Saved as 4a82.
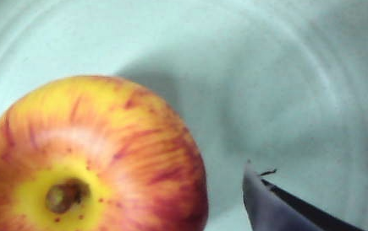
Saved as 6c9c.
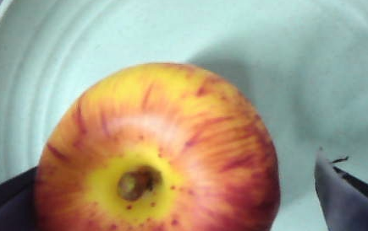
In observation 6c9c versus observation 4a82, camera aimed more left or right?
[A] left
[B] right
A

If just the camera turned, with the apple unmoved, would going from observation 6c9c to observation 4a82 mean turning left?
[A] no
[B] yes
A

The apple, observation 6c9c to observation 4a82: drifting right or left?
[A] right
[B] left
B

